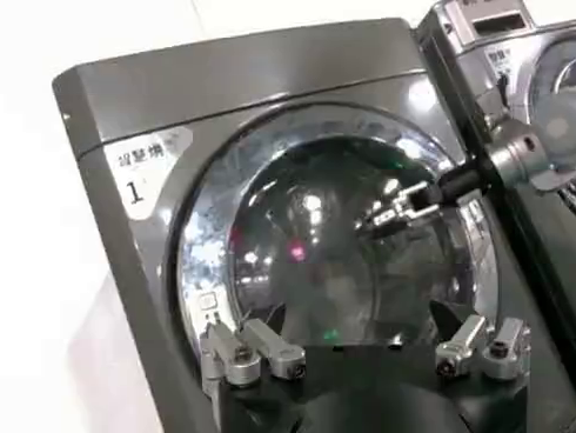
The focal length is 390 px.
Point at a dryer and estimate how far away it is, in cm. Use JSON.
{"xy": [247, 137], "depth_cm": 63.8}
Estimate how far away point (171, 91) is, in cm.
62.1
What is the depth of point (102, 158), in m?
0.576
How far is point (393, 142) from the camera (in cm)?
71.1
